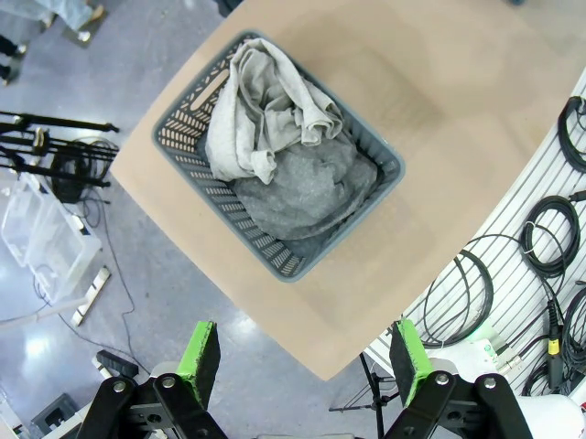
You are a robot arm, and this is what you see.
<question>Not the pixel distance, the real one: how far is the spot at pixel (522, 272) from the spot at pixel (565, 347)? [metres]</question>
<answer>about 0.23 metres</answer>
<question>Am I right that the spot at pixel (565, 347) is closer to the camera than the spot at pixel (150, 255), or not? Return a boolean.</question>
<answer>true</answer>
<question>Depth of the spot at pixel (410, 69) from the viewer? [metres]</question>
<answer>about 0.50 metres</answer>
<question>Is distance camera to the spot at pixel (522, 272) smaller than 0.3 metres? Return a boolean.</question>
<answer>false</answer>
